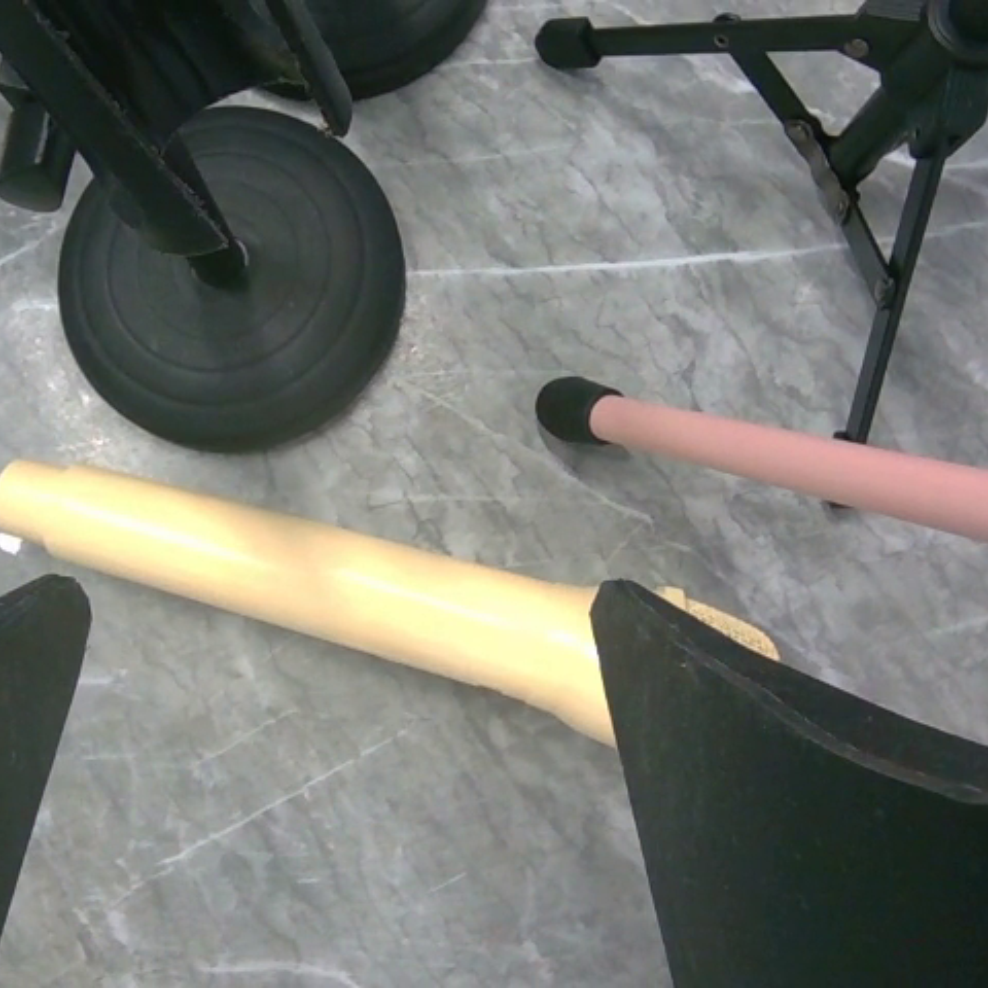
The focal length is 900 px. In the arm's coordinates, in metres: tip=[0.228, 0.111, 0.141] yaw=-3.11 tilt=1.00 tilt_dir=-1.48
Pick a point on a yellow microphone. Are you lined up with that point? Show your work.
Yellow microphone: pixel (301, 579)
Spot straight below the gripper: (382, 604)
Gap right in the picture ≈ -0.023 m
Gap up in the picture ≈ 0.007 m
Picture right, in the arm's axes = (cos(yaw), sin(yaw)) = (cos(-3.11), sin(-3.11)) = (-1.000, -0.032)
Picture up, in the arm's axes = (-sin(yaw), cos(yaw)) = (0.032, -1.000)
Move = gap right × picture right + gap up × picture up = -0.023 × (-1.000, -0.032) + 0.007 × (0.032, -1.000) = (0.023, -0.006) m
Goal = tip + move = (0.228, 0.111) + (0.023, -0.006) = (0.251, 0.105) m
Length of the move = √(0.023² + (-0.006)²) = 0.024 m
Lined up (within 0.02 m)? 0.024 ≥ 0.02, so no
